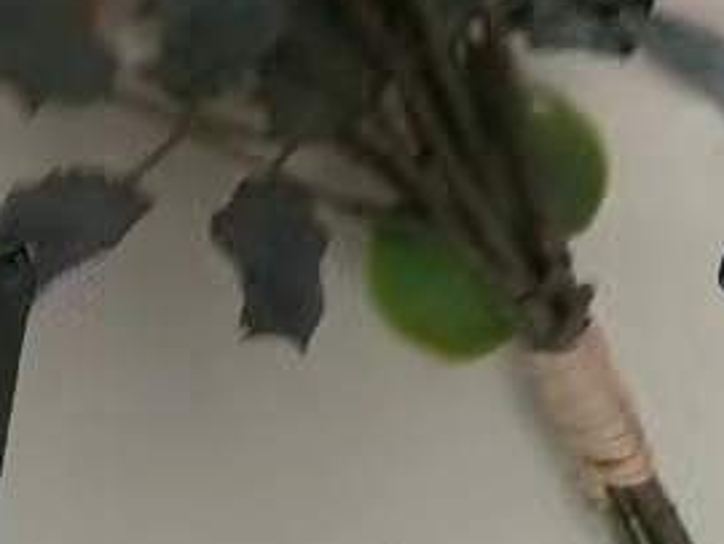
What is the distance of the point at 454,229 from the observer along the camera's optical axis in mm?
158

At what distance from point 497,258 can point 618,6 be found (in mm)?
50

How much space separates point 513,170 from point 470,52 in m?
0.02

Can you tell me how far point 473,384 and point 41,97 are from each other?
9.1 cm

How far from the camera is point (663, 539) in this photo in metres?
0.17

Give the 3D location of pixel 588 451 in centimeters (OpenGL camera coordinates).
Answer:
(3.5, -2.8, -17.0)

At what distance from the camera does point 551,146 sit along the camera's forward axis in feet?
0.55

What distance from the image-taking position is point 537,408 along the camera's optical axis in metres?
0.19

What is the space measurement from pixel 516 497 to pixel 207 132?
0.270 ft

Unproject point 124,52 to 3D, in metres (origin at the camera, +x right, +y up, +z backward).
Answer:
(-0.032, 0.030, -0.140)

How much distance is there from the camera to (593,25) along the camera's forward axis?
175 millimetres

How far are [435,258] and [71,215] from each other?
54 mm

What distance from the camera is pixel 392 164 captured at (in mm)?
157

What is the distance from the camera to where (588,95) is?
190mm

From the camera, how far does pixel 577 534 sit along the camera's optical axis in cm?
19.2

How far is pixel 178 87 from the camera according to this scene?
14.6cm

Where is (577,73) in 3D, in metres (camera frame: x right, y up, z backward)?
(0.038, 0.035, -0.189)
